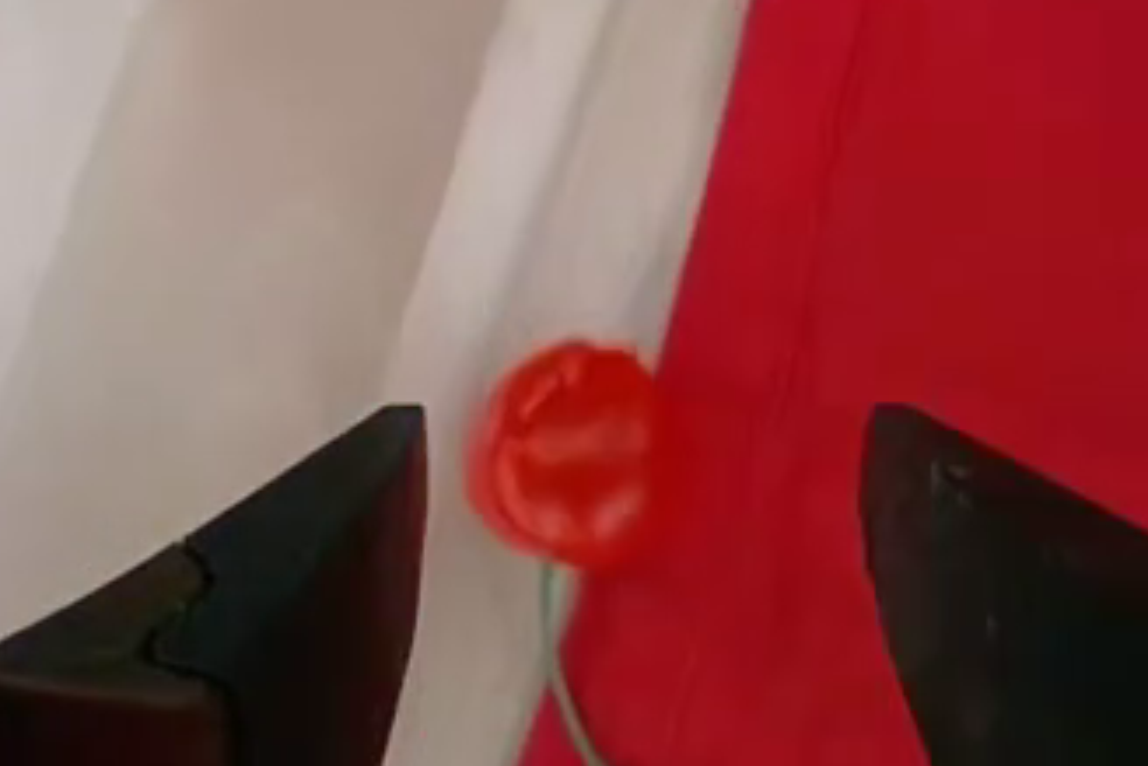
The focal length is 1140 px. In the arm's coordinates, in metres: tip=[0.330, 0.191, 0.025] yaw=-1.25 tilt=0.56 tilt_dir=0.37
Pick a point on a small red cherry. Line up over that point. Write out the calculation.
Small red cherry: pixel (572, 452)
Where the gripper would land: (646, 463)
Error right in the image ≈ -0.008 m
Error up in the image ≈ 0.001 m
Image right, in the arm's axes = (cos(yaw), sin(yaw)) = (cos(-1.25), sin(-1.25)) = (0.315, -0.949)
Image up, in the arm's axes = (-sin(yaw), cos(yaw)) = (0.949, 0.315)
Move = error right × image right + error up × image up = -0.008 × (0.315, -0.949) + 0.001 × (0.949, 0.315) = (-0.002, 0.008) m
Target = tip + move = (0.330, 0.191) + (-0.002, 0.008) = (0.328, 0.199) m
Length of the move = √((-0.002)² + 0.008²) = 0.008 m
Lined up before the move (within 0.02 m)? 0.008 < 0.02, so yes
